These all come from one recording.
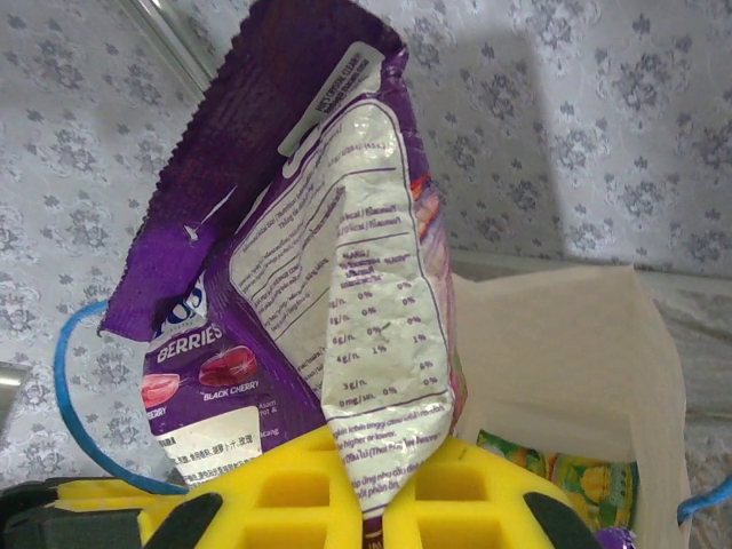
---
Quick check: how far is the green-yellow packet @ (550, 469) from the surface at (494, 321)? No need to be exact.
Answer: 19 centimetres.
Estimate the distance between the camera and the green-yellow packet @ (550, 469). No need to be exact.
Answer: 39 centimetres.
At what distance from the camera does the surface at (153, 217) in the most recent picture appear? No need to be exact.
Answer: 10 centimetres.
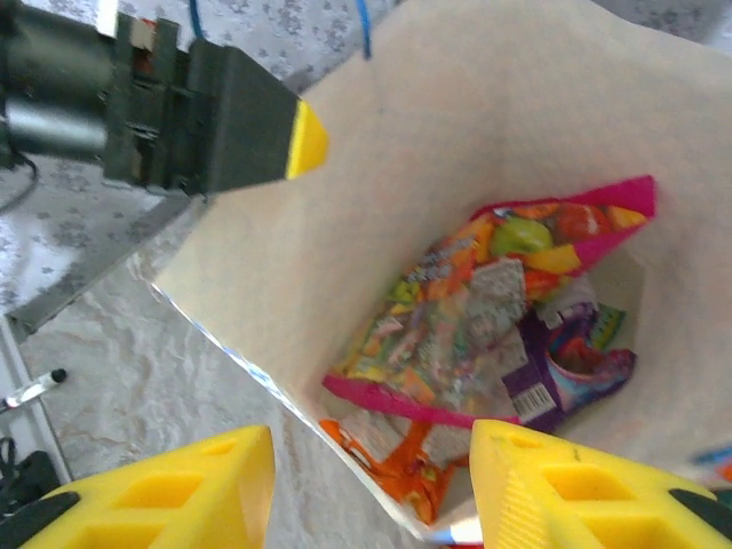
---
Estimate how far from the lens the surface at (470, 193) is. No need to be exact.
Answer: 43 centimetres.
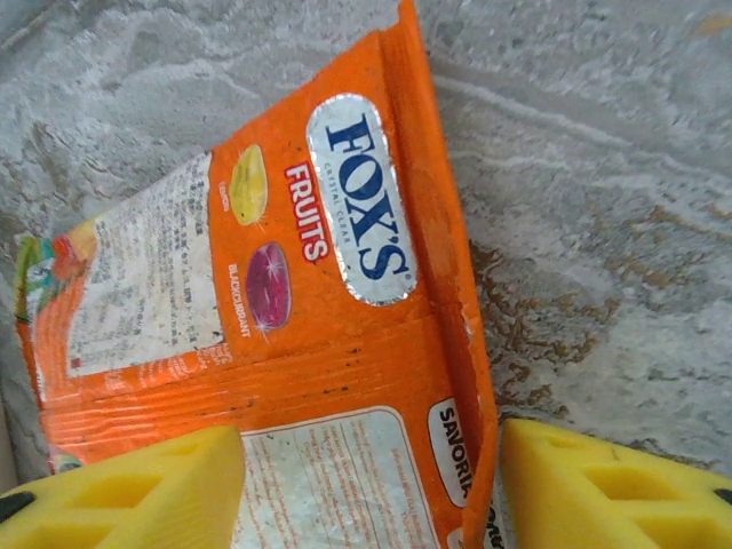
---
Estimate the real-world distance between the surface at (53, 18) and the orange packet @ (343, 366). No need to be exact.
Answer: 17 centimetres.
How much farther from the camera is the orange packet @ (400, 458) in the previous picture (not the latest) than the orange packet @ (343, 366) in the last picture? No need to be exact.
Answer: 27 centimetres.
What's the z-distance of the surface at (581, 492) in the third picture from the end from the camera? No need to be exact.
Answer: 36 centimetres.
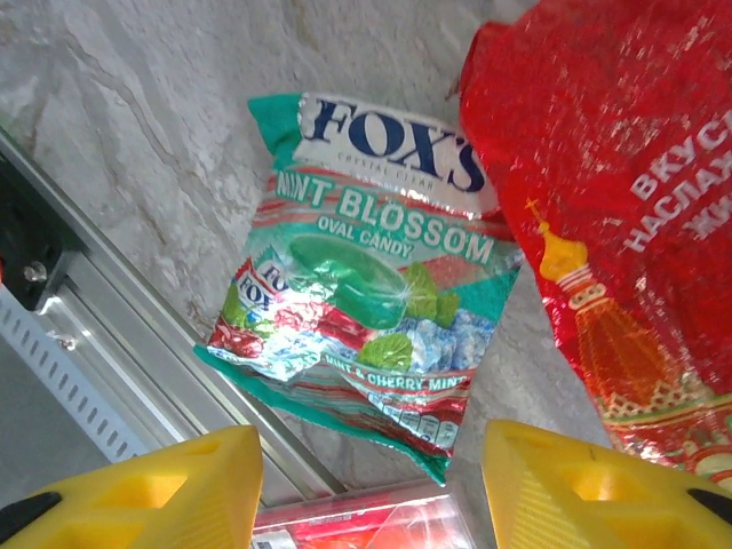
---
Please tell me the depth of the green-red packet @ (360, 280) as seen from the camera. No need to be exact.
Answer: 17 centimetres.
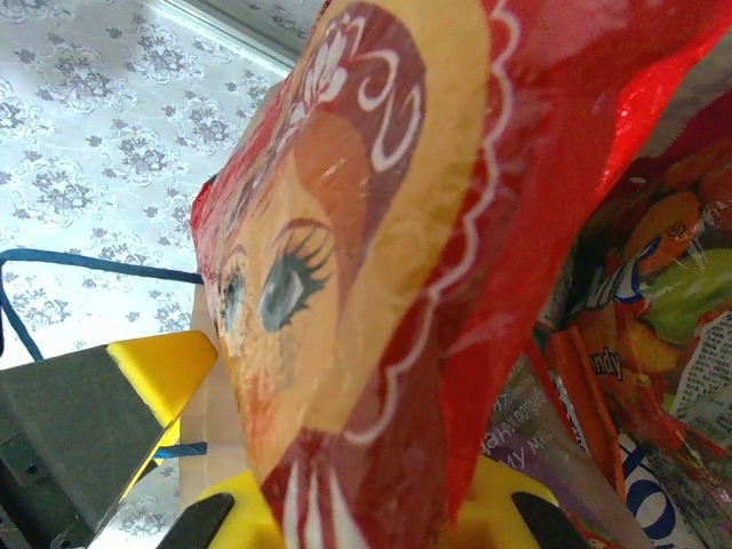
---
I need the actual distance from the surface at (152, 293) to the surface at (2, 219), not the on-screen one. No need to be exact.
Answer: 15 centimetres.
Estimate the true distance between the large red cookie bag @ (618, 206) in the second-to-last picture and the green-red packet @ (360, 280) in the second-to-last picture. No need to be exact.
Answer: 9 centimetres.
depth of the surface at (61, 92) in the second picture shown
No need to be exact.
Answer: 16 centimetres.
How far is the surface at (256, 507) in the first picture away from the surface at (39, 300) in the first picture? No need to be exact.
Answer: 54 centimetres.
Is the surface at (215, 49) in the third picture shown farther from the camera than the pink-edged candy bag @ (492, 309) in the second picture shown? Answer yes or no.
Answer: No.
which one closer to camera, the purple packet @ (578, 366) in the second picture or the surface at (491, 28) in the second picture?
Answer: The surface at (491, 28) in the second picture.
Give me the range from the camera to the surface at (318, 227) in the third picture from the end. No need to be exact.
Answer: 9 centimetres.
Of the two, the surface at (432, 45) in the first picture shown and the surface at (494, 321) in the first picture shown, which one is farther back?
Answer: The surface at (432, 45) in the first picture shown.
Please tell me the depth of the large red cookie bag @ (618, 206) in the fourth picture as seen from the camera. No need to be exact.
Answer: 14 centimetres.
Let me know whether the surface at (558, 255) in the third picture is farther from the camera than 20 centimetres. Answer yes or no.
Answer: No.
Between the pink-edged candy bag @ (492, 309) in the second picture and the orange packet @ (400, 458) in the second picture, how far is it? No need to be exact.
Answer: 14 centimetres.
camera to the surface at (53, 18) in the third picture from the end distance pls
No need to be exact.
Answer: 16 centimetres.
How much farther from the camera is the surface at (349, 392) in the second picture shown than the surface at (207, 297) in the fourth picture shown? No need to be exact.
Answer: 13 centimetres.
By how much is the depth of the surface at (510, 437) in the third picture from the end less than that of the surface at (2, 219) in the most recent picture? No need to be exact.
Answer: 32 centimetres.
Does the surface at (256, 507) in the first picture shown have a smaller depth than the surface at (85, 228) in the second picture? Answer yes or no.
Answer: Yes.
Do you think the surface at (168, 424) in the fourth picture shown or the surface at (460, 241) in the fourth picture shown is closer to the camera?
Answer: The surface at (460, 241) in the fourth picture shown.
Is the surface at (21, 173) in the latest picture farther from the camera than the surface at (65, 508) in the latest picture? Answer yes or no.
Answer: Yes.
